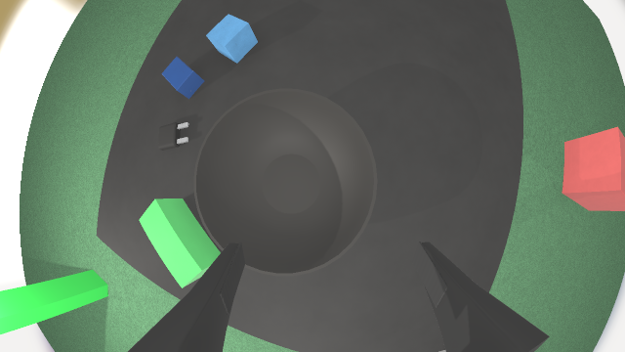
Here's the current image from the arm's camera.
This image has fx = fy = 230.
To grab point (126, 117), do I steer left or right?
left
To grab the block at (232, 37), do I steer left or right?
left
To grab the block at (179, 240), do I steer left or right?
left
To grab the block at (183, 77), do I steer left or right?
left
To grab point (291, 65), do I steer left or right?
left
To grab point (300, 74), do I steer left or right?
left
